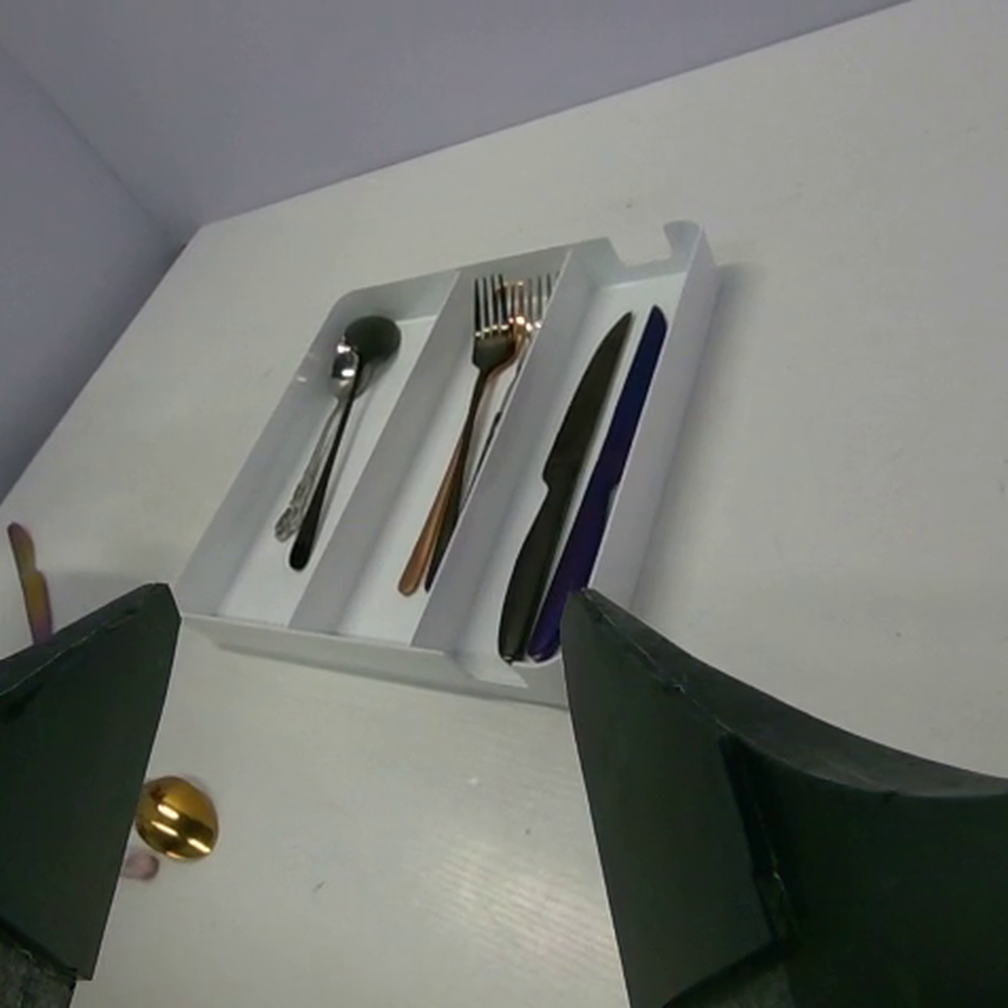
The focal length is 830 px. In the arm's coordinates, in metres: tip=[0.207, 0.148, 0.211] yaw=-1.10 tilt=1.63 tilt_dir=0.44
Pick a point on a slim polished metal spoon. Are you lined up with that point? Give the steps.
Slim polished metal spoon: pixel (375, 337)
Spot straight below the gripper: (713, 916)
Gap right in the picture ~ -0.127 m
Gap up in the picture ~ 0.384 m
Picture right, in the arm's axes = (cos(yaw), sin(yaw)) = (cos(-1.10), sin(-1.10)) = (0.454, -0.891)
Picture up, in the arm's axes = (-sin(yaw), cos(yaw)) = (0.891, 0.454)
Move = gap right * picture right + gap up * picture up = -0.127 * (0.454, -0.891) + 0.384 * (0.891, 0.454) = (0.284, 0.287) m
New position = tip + move = (0.207, 0.148) + (0.284, 0.287) = (0.491, 0.435) m
Length of the move = sqrt(0.284**2 + 0.287**2) = 0.404 m
Lined up (within 0.02 m)? 0.404 >= 0.02, so no
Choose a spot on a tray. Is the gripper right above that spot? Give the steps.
Tray: pixel (339, 613)
Spot straight below the gripper: (713, 916)
Gap right in the picture ~ -0.154 m
Gap up in the picture ~ 0.172 m
Picture right, in the arm's axes = (cos(yaw), sin(yaw)) = (cos(-1.10), sin(-1.10)) = (0.454, -0.891)
Picture up, in the arm's axes = (-sin(yaw), cos(yaw)) = (0.891, 0.454)
Move = gap right * picture right + gap up * picture up = -0.154 * (0.454, -0.891) + 0.172 * (0.891, 0.454) = (0.083, 0.215) m
New position = tip + move = (0.207, 0.148) + (0.083, 0.215) = (0.290, 0.363) m
Length of the move = sqrt(0.083**2 + 0.215**2) = 0.230 m
Lined up (within 0.02 m)? 0.230 >= 0.02, so no
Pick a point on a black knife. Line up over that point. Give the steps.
Black knife: pixel (573, 442)
Spot straight below the gripper: (713, 916)
Gap right in the picture ~ -0.012 m
Gap up in the picture ~ 0.226 m
Picture right, in the arm's axes = (cos(yaw), sin(yaw)) = (cos(-1.10), sin(-1.10)) = (0.454, -0.891)
Picture up, in the arm's axes = (-sin(yaw), cos(yaw)) = (0.891, 0.454)
Move = gap right * picture right + gap up * picture up = -0.012 * (0.454, -0.891) + 0.226 * (0.891, 0.454) = (0.196, 0.113) m
New position = tip + move = (0.207, 0.148) + (0.196, 0.113) = (0.403, 0.261) m
Length of the move = sqrt(0.196**2 + 0.113**2) = 0.226 m
Lined up already (within 0.02 m)? 0.226 >= 0.02, so no
